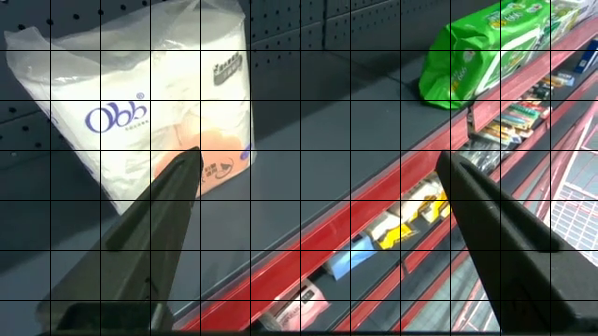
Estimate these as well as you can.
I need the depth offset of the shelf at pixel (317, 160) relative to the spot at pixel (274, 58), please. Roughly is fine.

About -0.19 m.

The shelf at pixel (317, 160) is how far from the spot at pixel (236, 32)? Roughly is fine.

About 0.17 m.

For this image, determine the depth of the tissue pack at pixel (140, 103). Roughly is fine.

About 0.23 m.

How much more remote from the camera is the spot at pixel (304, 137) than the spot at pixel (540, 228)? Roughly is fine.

About 0.32 m.

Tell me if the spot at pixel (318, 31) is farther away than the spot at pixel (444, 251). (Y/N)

N.

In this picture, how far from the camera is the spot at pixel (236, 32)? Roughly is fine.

About 0.26 m.

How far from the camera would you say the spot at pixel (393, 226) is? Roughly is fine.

About 0.76 m.

